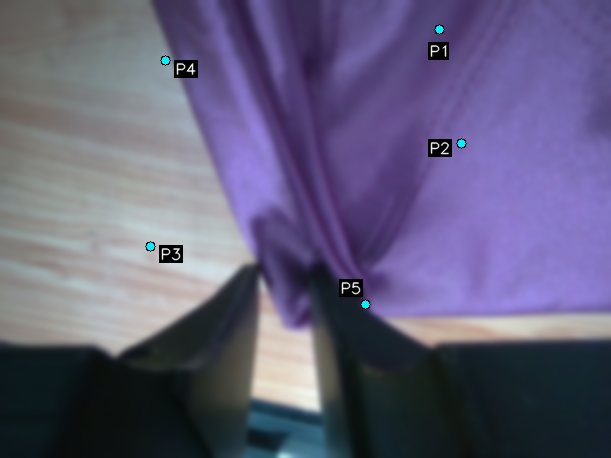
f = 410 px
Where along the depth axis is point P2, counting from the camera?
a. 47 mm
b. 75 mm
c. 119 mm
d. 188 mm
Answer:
c
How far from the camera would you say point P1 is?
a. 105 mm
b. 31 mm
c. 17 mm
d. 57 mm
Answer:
a
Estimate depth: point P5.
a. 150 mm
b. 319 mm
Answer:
a
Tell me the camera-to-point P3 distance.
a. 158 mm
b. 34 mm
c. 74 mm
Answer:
a
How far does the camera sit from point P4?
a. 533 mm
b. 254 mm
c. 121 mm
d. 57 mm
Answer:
c
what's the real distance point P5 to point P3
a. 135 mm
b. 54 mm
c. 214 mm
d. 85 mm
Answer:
d
